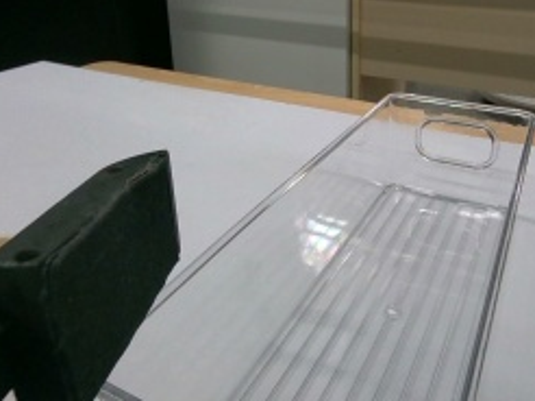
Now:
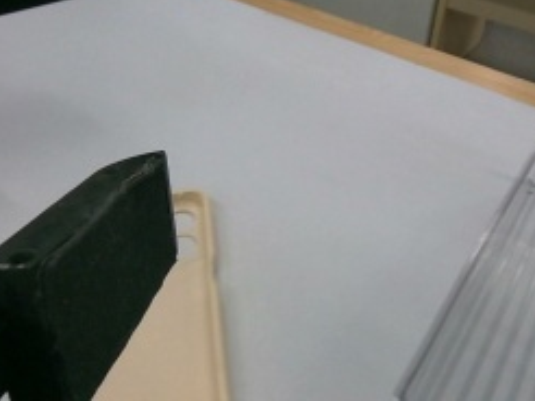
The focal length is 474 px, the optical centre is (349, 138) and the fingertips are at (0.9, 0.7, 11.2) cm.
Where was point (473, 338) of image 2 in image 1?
[297, 333]
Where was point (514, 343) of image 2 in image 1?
[343, 327]
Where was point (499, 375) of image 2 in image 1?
[320, 361]
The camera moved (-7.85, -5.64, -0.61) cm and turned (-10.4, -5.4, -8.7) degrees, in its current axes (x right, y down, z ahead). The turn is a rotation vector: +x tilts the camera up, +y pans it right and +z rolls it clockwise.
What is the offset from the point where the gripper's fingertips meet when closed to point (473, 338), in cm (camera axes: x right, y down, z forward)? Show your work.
Match in image 1: (297, 333)
Lens distortion: small
Corrected for the turn = (297, 333) rotated by (10.4, 5.4, 8.7) degrees = (323, 232)
Disparity in x = 323 − 473 = -150 px
Pixels from centre = 323 − 349 = -26 px
Depth = (focal length × move right − pixels from centre × move ahead) ÷ disparity = (474 × (-7.85) − (-26) × (-0.61)) ÷ (-150) = (-3720.9 − 15.86) ÷ (-150) = -3736.76 ÷ (-150) = 24.9 cm
Right of the camera = (x − centre x) × depth ÷ focal length = (473 − 349) × 24.9 ÷ 474 = 6.5 cm
Down from the camera = (y − centre y) × depth ÷ focal length = (338 − 138) × 24.9 ÷ 474 = 10.5 cm
Offset = (right, down, depth) − fingertips = (6.5, 10.5, 24.9) − (0.9, 0.7, 11.2) = (5.6, 9.8, 13.7) cm
Would the fingertips close on that exact spot? no
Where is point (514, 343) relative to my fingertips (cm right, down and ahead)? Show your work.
Match in image 1: (343, 327)
Lens distortion: small
Corrected for the turn = (343, 327) rotated by (10.4, 5.4, 8.7) degrees = (366, 234)
Disparity in x = 366 − 514 = -148 px
Pixels from centre = 366 − 349 = 17 px
Depth = (focal length × move right − pixels from centre × move ahead) ÷ disparity = (474 × (-7.85) − 17 × (-0.61)) ÷ (-148) = (-3720.9 − (-10.37)) ÷ (-148) = -3710.53 ÷ (-148) = 25.1 cm
Right of the camera = (x − centre x) × depth ÷ focal length = (514 − 349) × 25.1 ÷ 474 = 8.7 cm
Down from the camera = (y − centre y) × depth ÷ focal length = (343 − 138) × 25.1 ÷ 474 = 10.9 cm
Offset = (right, down, depth) − fingertips = (8.7, 10.9, 25.1) − (0.9, 0.7, 11.2) = (7.8, 10.2, 13.9) cm
Would the fingertips close on that exact spot? no
